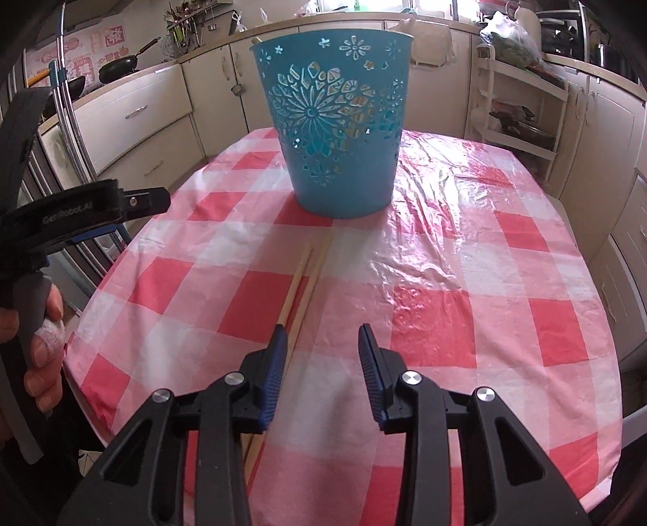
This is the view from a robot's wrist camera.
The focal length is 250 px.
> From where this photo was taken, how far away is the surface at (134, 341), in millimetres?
about 146 millimetres
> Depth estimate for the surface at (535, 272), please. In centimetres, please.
about 15.5 centimetres
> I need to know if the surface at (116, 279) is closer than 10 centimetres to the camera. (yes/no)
no
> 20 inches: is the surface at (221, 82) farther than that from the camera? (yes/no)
yes
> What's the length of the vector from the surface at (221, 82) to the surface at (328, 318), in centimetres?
about 139.4 centimetres
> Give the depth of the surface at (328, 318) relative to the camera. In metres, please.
about 0.154 metres
